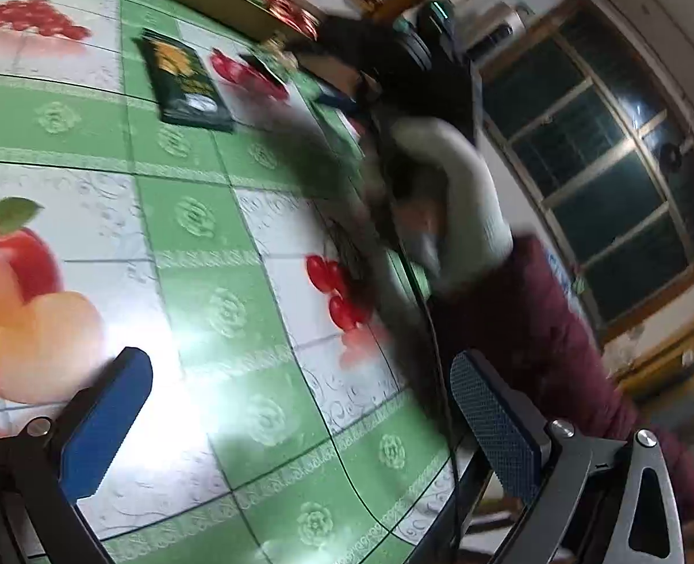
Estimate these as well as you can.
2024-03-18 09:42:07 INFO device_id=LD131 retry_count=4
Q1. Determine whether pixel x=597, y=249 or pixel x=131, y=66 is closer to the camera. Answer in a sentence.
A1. Comparing pixel x=597, y=249 and pixel x=131, y=66, the smaller distance from the camera belongs to pixel x=131, y=66.

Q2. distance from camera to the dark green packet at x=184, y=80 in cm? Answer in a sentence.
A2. The distance from the camera to the dark green packet at x=184, y=80 comes out to 17.5 centimeters.

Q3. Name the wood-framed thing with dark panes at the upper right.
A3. A window

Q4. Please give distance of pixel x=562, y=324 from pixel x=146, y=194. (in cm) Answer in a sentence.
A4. Measured point to point, pixel x=562, y=324 and pixel x=146, y=194 are 25.2 centimeters apart.

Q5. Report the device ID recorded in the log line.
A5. The device ID is LD131.

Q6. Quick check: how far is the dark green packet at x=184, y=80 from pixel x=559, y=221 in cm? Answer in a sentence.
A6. The distance separating the dark green packet at x=184, y=80 and pixel x=559, y=221 is roughly 315.2 centimeters.

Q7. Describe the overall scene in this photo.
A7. A tilted view shows a table covered with a green and white checked cloth printed with fruit and flowers. A blurred gloved hand and a maroon sleeve reach in from the right, and a dark packet lies near the far side of the table. A window with a wooden frame is in the background, and two gripper fingers with blue pads show at the lower edges.

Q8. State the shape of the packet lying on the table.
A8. The packet is roughly rectangular and flat.

